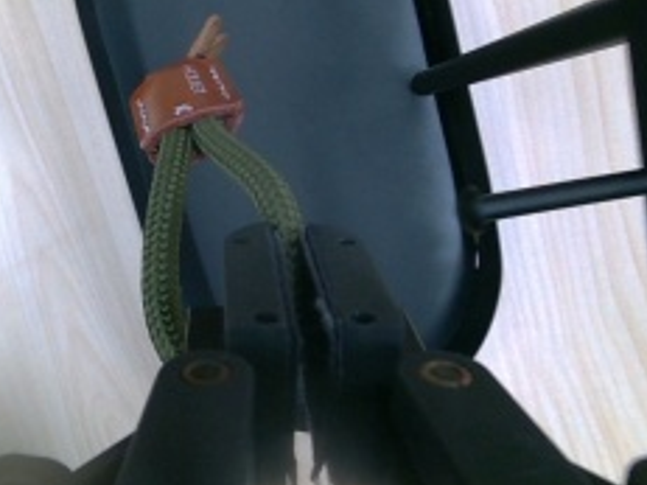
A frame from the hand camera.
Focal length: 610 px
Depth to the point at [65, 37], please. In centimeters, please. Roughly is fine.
28 centimeters
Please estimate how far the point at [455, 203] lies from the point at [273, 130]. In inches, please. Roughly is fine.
4 inches
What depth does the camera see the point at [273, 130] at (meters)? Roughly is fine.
0.29 meters
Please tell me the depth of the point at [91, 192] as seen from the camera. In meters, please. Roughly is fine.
0.29 meters
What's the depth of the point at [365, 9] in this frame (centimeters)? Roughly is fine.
29 centimeters
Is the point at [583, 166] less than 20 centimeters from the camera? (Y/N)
N
